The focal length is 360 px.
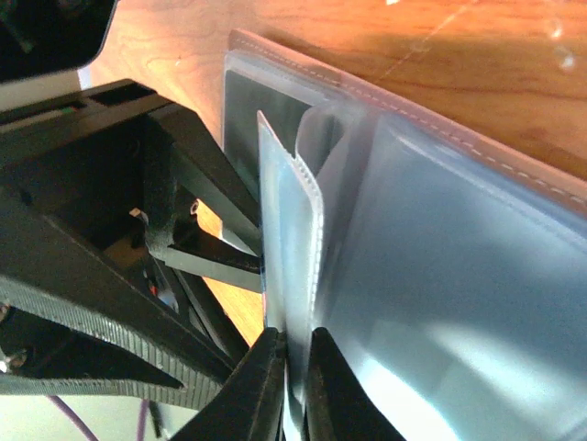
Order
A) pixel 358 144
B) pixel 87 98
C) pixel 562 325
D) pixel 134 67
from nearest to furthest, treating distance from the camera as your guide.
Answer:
pixel 562 325
pixel 358 144
pixel 87 98
pixel 134 67

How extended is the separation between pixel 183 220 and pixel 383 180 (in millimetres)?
92

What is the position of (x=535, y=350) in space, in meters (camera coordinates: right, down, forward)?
(0.044, 0.024, 0.065)

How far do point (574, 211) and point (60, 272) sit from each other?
101 millimetres

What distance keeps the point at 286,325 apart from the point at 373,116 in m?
0.056

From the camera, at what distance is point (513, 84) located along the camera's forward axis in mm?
65

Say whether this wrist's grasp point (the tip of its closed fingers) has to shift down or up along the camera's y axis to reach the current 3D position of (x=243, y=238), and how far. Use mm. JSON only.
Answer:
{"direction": "up", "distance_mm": 26}

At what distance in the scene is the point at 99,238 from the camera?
13.3 centimetres

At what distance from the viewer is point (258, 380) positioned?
6.5 cm

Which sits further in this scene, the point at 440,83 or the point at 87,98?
the point at 87,98

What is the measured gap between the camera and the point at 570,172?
0.060 m

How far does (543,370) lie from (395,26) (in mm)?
77

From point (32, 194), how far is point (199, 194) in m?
0.049

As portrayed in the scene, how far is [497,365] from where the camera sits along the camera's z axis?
72 millimetres

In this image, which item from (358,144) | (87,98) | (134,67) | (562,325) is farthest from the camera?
(134,67)

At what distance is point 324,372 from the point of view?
6.7 centimetres

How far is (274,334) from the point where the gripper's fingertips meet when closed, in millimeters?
12

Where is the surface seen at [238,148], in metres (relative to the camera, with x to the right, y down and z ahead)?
(-0.020, -0.026, 0.134)

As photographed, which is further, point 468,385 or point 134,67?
point 134,67

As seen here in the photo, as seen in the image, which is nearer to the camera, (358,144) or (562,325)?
(562,325)

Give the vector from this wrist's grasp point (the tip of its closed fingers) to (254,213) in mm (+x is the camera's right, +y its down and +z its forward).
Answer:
(-15, -34, 28)

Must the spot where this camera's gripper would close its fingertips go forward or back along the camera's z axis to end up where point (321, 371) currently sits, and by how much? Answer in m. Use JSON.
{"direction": "back", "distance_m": 0.028}

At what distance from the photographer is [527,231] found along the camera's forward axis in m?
0.063

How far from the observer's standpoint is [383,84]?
8.9cm

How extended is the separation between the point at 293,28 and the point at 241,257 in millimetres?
83

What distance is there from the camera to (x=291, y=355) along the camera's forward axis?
0.085 meters

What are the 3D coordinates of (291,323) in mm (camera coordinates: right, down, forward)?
(0, 25, 87)
